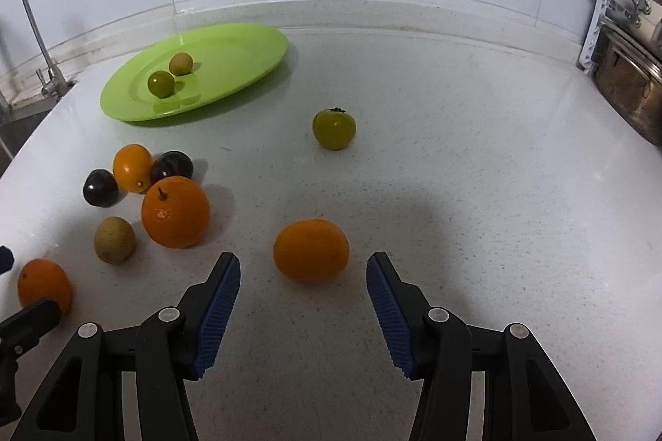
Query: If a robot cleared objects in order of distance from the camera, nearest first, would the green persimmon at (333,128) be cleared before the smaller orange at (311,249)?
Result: no
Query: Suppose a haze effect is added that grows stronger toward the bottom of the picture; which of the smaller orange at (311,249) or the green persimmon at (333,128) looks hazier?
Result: the smaller orange
